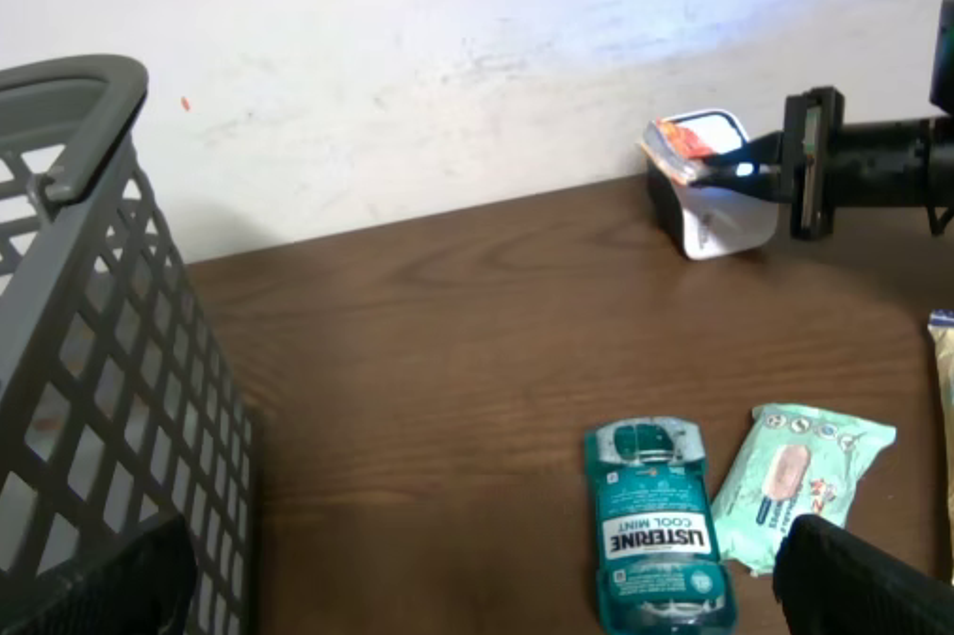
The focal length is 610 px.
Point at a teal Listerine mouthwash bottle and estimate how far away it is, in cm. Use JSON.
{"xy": [666, 602], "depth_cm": 31.5}
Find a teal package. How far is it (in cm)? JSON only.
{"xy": [807, 453], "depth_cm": 37.1}
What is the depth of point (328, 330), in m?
0.561
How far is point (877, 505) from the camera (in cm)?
37.2
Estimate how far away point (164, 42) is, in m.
0.528
